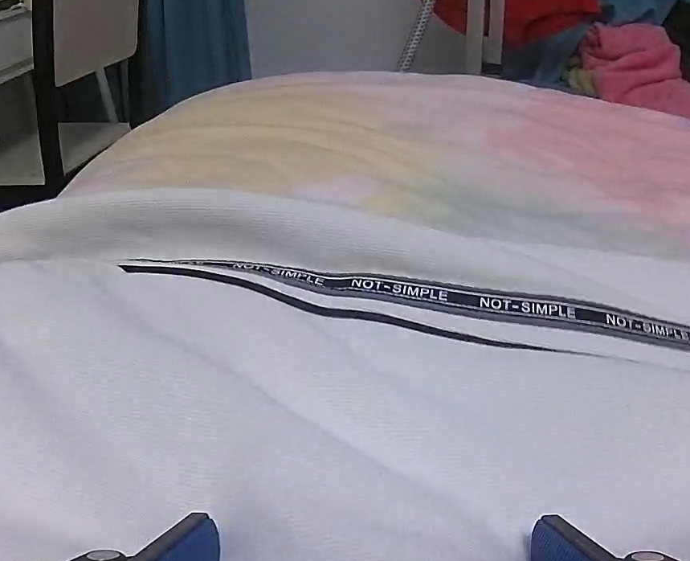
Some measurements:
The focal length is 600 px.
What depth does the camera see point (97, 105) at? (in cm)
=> 178.8
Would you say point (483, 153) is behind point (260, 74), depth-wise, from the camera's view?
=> No.
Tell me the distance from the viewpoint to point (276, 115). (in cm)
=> 54.3
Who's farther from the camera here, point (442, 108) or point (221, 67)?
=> point (221, 67)
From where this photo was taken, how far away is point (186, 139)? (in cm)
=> 52.3
